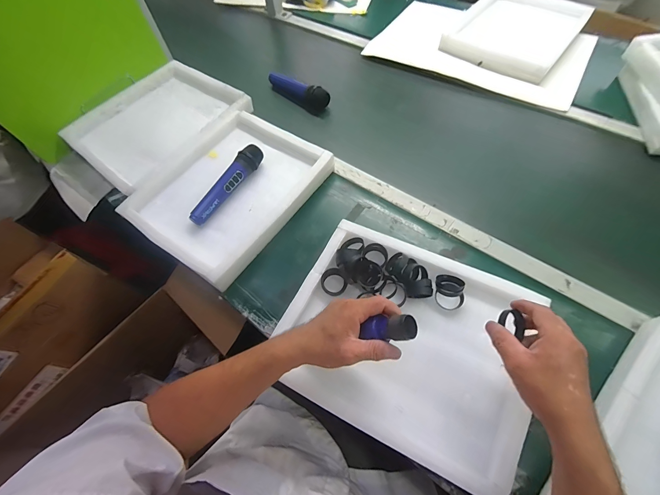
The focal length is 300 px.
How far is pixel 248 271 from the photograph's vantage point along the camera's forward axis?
0.569 metres

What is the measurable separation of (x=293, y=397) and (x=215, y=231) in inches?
14.19

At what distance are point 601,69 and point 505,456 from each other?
3.450 feet

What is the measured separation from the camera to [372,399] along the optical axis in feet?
1.435

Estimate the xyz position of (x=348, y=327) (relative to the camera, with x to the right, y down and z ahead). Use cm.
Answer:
(2.1, 9.2, 34.5)

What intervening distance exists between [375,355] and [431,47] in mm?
913

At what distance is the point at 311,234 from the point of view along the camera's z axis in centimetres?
59.1

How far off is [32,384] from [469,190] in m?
1.238

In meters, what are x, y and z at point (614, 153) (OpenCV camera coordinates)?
(0.639, -0.211, 0.677)

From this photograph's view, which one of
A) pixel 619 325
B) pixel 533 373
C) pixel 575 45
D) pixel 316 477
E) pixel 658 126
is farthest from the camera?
pixel 575 45

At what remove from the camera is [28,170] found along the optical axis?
915 millimetres

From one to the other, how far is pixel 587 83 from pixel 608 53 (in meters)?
0.152

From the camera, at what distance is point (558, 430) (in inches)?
10.83

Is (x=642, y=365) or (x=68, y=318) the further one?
(x=68, y=318)

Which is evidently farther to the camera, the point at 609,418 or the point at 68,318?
the point at 68,318

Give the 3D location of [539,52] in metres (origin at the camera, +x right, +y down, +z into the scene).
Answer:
(0.545, -0.508, 0.784)

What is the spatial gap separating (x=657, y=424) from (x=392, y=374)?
0.345m

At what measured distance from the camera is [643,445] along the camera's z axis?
399mm

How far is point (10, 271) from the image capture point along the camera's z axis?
32.90 inches

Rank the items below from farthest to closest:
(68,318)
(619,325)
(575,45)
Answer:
(575,45) → (68,318) → (619,325)

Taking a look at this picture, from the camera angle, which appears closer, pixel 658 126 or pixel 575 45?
pixel 658 126

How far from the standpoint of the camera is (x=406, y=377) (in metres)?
0.448

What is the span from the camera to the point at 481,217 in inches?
33.36
